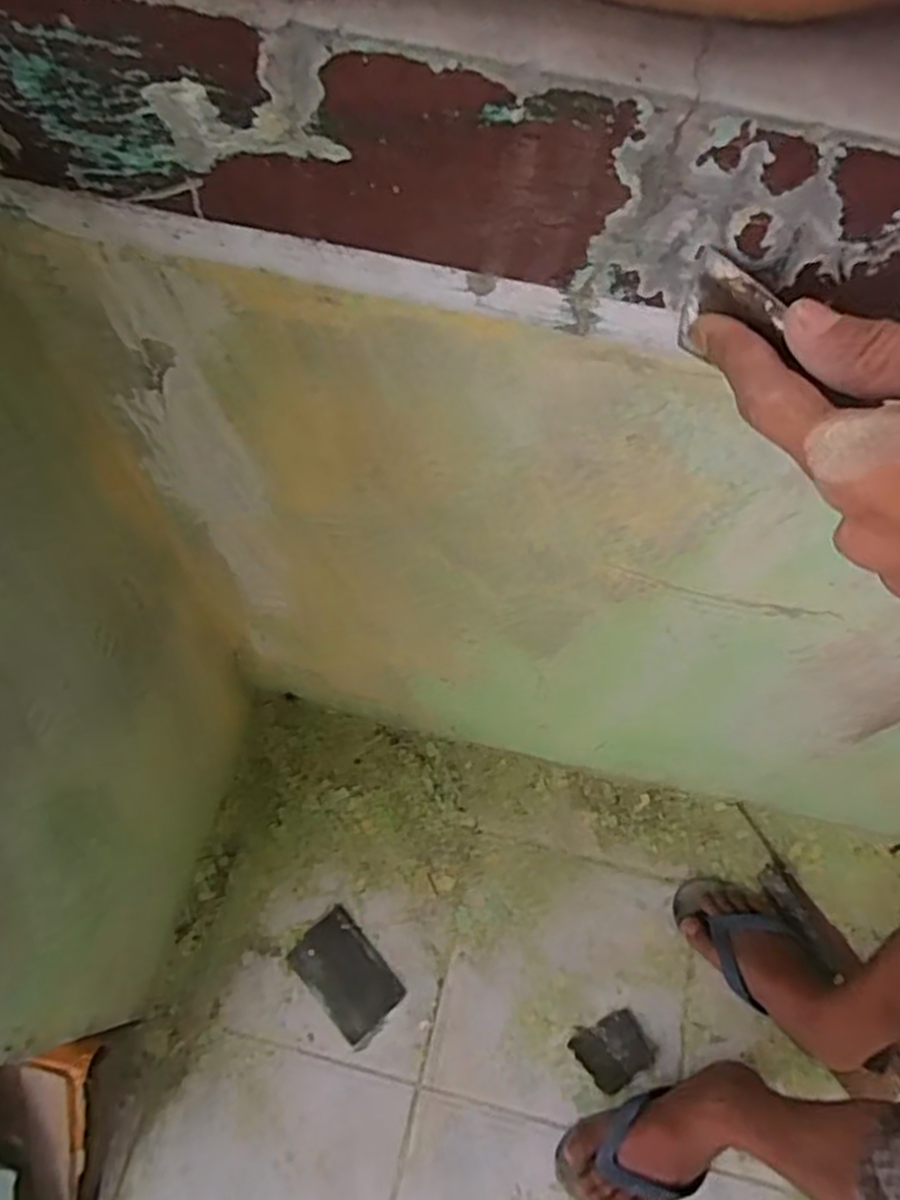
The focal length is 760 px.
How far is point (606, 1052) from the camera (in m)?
0.92
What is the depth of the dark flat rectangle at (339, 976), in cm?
95.5
